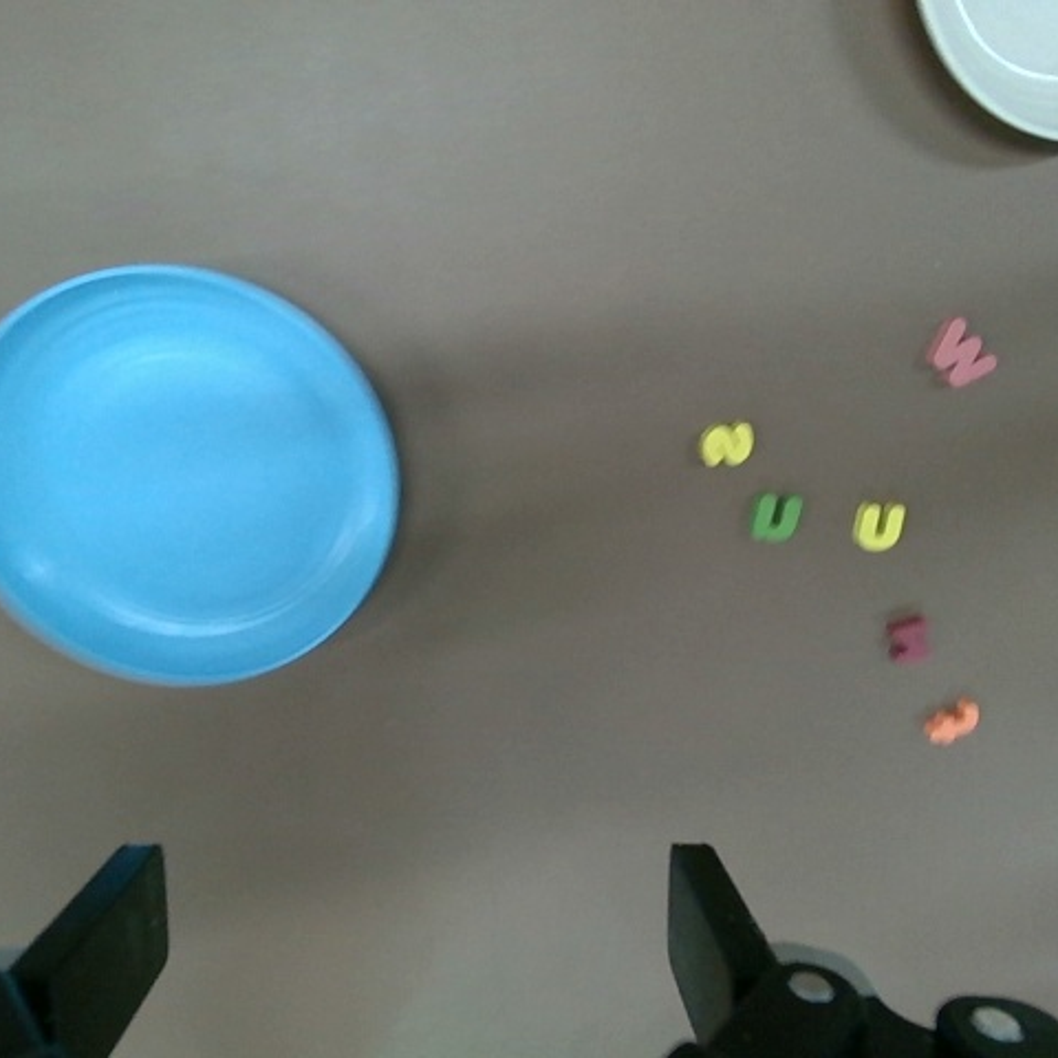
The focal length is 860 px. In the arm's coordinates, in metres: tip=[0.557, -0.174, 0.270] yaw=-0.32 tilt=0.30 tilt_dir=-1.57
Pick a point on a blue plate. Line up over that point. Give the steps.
Blue plate: pixel (168, 472)
Spot straight below the gripper: (397, 475)
Offset right in the image ~ -0.108 m
Offset up in the image ~ 0.001 m
Image right, in the arm's axes = (cos(yaw), sin(yaw)) = (cos(-0.32), sin(-0.32)) = (0.949, -0.315)
Image up, in the arm's axes = (-sin(yaw), cos(yaw)) = (0.315, 0.949)
Move = offset right * image right + offset up * image up = -0.108 * (0.949, -0.315) + 0.001 * (0.315, 0.949) = (-0.102, 0.035) m
Goal = tip + move = (0.557, -0.174) + (-0.102, 0.035) = (0.455, -0.139) m
Distance to move = sqrt((-0.102)**2 + 0.035**2) = 0.108 m
Lined up before moving (within 0.02 m)? 0.108 >= 0.02, so no
